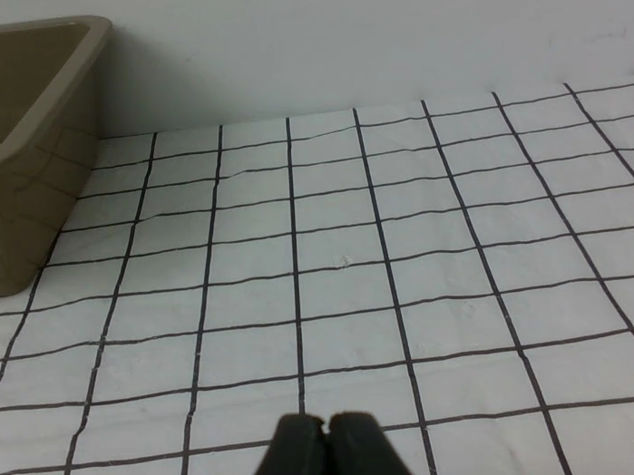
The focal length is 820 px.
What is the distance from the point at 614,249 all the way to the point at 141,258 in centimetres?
25.3

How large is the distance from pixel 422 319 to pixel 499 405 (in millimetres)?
66

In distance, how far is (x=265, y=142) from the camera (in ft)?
1.879

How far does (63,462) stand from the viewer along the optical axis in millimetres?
337

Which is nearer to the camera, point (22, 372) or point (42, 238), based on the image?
point (22, 372)

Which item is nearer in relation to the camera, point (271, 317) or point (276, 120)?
point (271, 317)

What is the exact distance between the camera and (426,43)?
57.4cm

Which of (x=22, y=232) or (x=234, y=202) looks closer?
(x=22, y=232)

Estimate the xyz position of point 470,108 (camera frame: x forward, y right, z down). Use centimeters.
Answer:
(57.6, 10.6, -8.9)

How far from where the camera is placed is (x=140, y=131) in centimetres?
61.1

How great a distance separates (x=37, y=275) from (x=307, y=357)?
0.179 metres

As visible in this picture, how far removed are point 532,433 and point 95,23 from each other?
0.383 metres

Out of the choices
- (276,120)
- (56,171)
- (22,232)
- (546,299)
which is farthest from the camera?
(276,120)

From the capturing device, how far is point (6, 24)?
1.832 feet

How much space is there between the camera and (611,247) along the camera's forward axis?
418 millimetres

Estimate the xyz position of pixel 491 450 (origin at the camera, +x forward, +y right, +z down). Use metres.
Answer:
(0.316, 0.067, 0.082)

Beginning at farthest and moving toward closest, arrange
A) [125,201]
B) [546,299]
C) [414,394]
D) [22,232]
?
[125,201], [22,232], [546,299], [414,394]

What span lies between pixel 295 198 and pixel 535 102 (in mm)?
187

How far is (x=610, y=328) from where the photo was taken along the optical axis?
36.7 cm

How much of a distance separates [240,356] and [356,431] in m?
0.279

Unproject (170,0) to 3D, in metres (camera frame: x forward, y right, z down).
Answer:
(0.557, -0.098, -0.159)

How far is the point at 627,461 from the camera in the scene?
305 mm

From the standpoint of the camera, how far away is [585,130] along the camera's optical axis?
526mm
